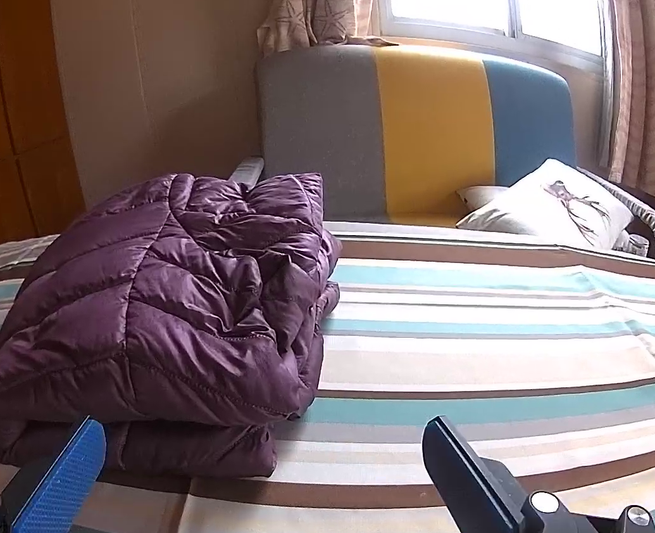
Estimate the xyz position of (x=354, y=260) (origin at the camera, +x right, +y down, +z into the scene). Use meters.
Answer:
(0.033, -0.008, 0.474)

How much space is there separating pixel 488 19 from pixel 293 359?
169.1cm

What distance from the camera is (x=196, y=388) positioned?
7.48 inches

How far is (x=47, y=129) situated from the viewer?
123.9cm

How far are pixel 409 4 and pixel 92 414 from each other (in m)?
1.670

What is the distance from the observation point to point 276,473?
0.705 ft

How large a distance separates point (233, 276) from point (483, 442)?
0.205 m

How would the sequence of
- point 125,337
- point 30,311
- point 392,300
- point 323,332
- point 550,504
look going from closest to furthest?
1. point 550,504
2. point 125,337
3. point 30,311
4. point 323,332
5. point 392,300

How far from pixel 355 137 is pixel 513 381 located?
995mm

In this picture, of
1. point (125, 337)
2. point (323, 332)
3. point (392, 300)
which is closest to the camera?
point (125, 337)

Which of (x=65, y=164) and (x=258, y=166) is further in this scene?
(x=65, y=164)

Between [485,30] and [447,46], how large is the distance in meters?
0.220

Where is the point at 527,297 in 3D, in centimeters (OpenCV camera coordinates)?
(23.0, 2.9, 40.6)

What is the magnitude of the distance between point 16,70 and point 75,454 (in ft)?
5.381

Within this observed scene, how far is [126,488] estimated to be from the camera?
191 millimetres

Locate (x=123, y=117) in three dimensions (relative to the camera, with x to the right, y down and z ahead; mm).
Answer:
(-819, -652, 1398)

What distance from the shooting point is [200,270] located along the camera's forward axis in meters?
0.252

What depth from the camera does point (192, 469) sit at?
0.198 metres

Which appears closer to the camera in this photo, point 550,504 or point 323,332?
point 550,504

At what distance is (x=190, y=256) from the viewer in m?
0.259

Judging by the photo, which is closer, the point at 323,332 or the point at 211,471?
the point at 211,471

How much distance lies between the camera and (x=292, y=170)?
46.50 inches

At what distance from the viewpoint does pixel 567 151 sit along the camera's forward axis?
3.860 feet
